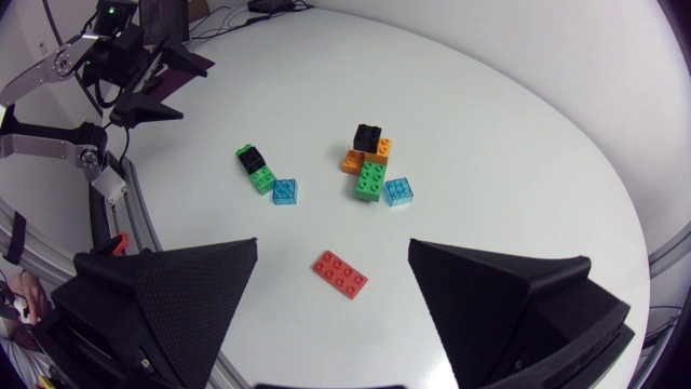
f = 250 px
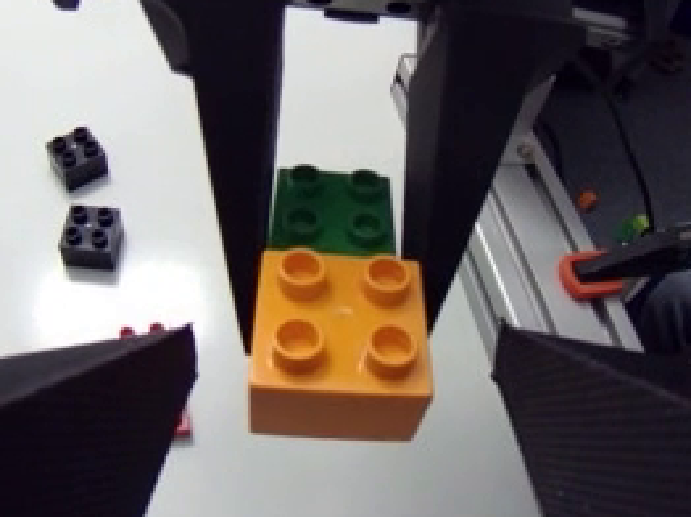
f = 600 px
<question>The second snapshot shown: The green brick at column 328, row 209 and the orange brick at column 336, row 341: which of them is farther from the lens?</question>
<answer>The green brick is farther.</answer>
